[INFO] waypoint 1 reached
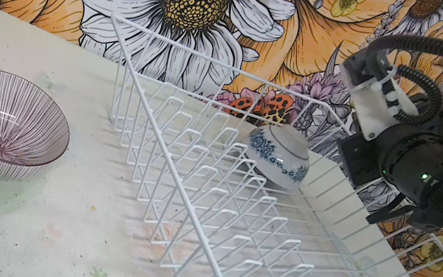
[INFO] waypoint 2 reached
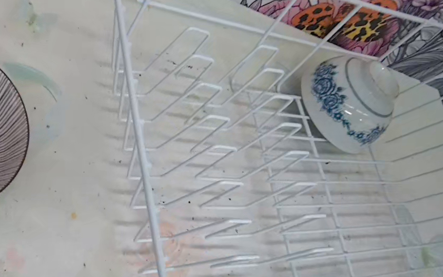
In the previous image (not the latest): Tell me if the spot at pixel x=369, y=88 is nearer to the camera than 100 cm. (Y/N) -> Y
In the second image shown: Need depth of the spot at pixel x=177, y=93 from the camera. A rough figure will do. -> around 40 cm
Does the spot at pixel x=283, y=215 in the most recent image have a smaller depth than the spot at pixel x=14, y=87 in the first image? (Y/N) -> N
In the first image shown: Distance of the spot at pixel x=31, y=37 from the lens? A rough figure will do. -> around 49 cm
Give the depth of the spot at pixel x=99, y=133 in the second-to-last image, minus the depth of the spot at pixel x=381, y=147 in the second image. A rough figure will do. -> -17 cm
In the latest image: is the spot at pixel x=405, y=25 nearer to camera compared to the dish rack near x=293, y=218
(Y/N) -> N
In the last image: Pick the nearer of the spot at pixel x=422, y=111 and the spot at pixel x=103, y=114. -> the spot at pixel x=103, y=114
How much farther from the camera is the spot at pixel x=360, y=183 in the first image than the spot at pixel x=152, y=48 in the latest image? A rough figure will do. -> 10 cm
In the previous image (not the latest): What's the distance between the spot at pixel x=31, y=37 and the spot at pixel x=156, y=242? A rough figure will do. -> around 34 cm
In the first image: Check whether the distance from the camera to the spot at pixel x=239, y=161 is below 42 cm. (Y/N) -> N
